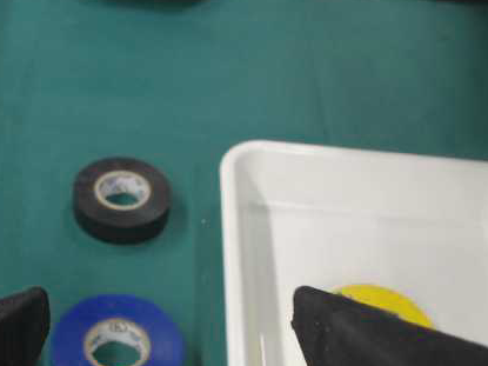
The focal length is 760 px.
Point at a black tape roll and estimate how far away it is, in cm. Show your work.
Location: (138, 219)
Opposite edges: (73, 200), (169, 200)
Size in pixels = 169 - 73 = 96 px
Physical size ≈ 6.3 cm
Distance = focal length * physical size / size in pixels = 760 * 6.3 / 96 = 49.9 cm
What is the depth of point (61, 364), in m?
0.409
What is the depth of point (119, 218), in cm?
48.4
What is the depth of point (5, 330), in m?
0.129
